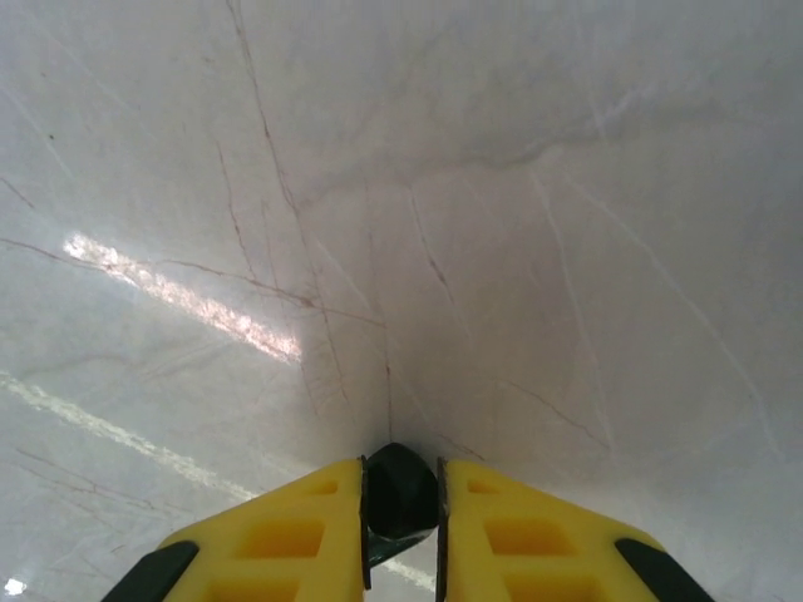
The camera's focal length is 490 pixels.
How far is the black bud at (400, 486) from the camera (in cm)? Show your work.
Actual span ≈ 2.0 cm
Endpoints: (400, 443), (400, 552)
Span in pixels = 552 - 443 = 109 px
Depth = focal length × actual span / span in pixels = 490 × 2.0 / 109 = 9.0 cm
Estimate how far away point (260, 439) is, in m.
0.10
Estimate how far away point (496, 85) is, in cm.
7.1
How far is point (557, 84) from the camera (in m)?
0.07
